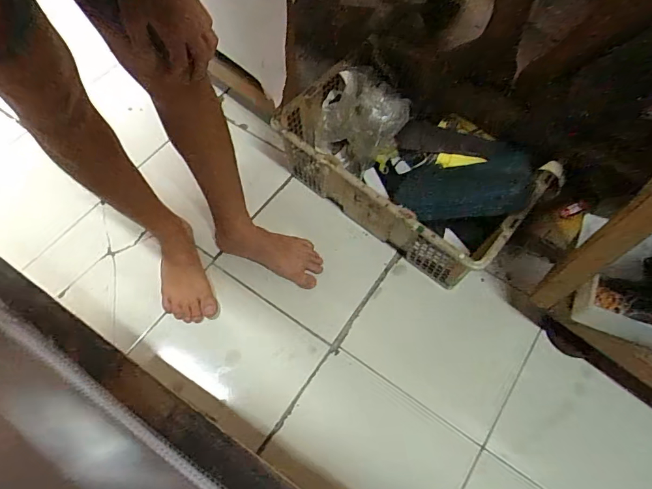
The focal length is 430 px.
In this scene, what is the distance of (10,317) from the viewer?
32.5 cm

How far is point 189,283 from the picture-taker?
2.761ft

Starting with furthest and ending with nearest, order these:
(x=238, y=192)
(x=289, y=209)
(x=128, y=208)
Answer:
(x=289, y=209)
(x=238, y=192)
(x=128, y=208)

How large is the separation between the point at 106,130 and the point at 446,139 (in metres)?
0.673

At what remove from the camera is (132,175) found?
0.734 meters

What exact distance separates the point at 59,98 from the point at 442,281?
72.4cm

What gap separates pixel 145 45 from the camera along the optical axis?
20.86 inches

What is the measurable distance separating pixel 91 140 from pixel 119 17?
19.0 centimetres

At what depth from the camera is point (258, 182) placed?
1020 mm

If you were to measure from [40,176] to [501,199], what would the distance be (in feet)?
3.577

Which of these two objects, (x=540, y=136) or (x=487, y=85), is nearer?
(x=540, y=136)

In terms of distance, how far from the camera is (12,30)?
0.485 meters

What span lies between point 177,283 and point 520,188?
26.68 inches

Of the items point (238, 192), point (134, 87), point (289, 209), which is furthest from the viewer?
point (134, 87)

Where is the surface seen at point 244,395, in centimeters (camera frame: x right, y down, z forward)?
(-14.5, 26.7, 76.8)

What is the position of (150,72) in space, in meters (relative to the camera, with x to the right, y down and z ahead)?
(-0.233, -0.228, 0.576)

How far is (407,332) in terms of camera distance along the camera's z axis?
3.778ft

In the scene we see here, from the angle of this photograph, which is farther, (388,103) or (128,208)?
(388,103)

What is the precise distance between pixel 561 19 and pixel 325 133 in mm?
540

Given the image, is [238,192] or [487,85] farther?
[487,85]

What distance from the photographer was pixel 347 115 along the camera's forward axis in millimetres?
923

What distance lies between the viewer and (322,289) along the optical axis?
0.875 metres

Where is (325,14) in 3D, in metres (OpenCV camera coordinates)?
(-0.002, -0.523, 0.989)
